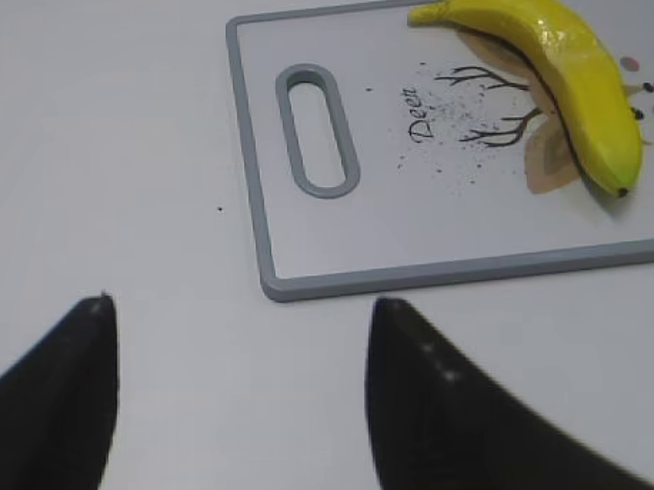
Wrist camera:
can u tell if the board at column 254, row 200 is left or right of gripper right
How far does the hand have to reach forward to get level with the board at column 254, row 200? 280 mm
